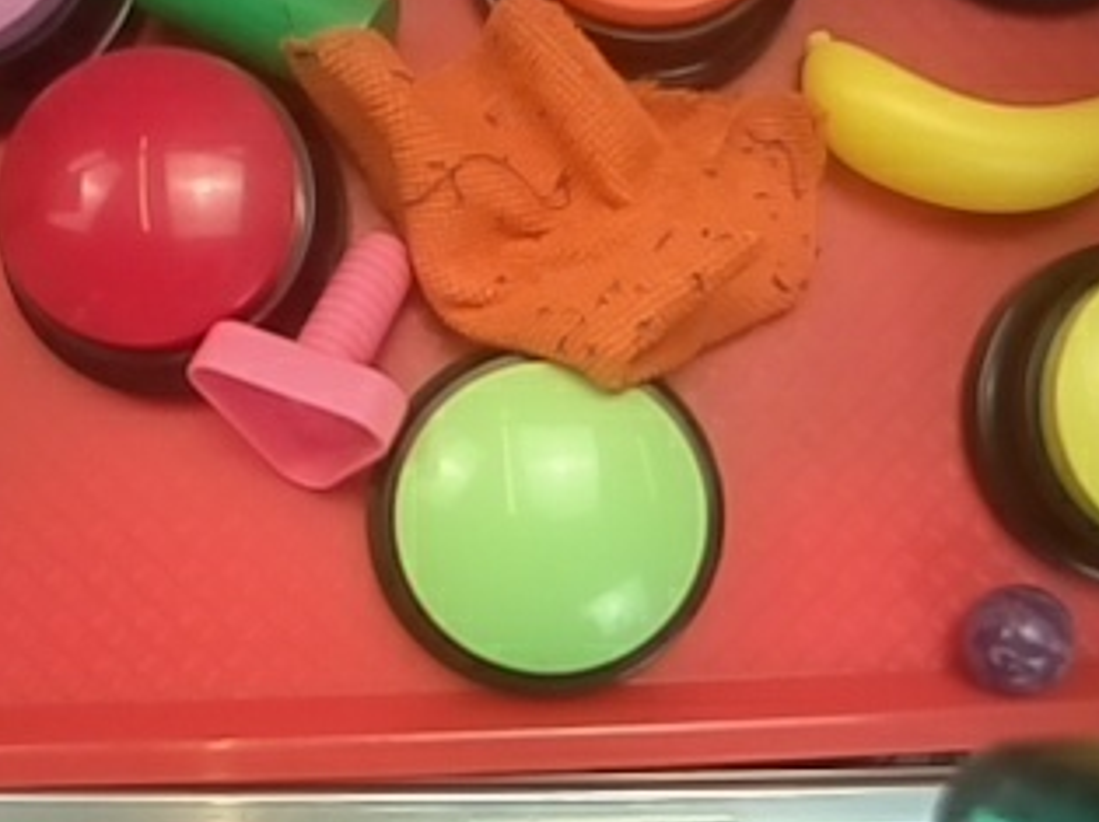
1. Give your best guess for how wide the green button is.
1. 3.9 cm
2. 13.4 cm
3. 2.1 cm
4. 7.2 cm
4.
